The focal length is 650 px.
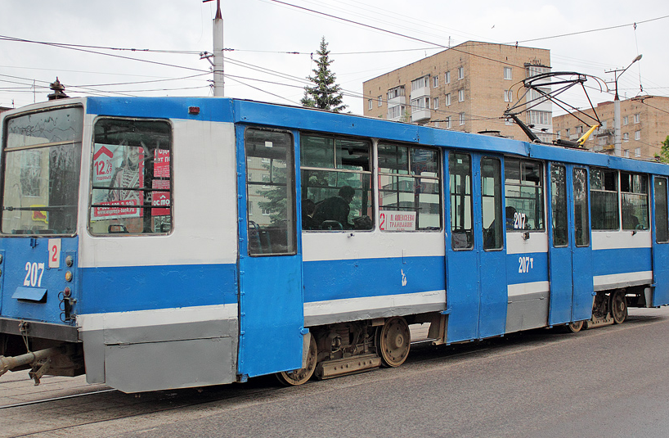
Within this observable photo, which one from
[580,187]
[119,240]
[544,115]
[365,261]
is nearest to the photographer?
[119,240]

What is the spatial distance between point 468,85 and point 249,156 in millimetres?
51216

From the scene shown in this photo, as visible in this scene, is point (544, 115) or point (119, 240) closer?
point (119, 240)

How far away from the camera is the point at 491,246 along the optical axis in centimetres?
966

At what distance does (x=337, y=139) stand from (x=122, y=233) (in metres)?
2.76

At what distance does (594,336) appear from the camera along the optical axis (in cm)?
1126

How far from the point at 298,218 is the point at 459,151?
3.16m

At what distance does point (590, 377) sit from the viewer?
770 cm

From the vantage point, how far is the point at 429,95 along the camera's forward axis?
6078cm

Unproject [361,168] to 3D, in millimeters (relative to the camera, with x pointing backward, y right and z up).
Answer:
(-7930, 337, 621)

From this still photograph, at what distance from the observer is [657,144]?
246 ft

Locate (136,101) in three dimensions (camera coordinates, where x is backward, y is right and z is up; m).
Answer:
(-6.41, -1.94, 1.15)

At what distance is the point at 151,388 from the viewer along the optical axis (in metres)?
6.19

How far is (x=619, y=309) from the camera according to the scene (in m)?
13.2

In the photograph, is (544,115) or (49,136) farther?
(544,115)

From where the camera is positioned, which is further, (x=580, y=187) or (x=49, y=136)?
(x=580, y=187)

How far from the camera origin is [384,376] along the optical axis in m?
7.99

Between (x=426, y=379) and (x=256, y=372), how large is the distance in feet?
7.14

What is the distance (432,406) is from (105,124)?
4.22 metres

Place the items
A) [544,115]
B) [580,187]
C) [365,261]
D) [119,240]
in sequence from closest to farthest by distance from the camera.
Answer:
[119,240], [365,261], [580,187], [544,115]

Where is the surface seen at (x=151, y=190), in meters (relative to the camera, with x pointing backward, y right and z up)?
(-6.40, -1.79, 0.28)

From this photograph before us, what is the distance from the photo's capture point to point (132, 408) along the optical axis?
6544 mm

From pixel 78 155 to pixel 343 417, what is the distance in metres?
3.55
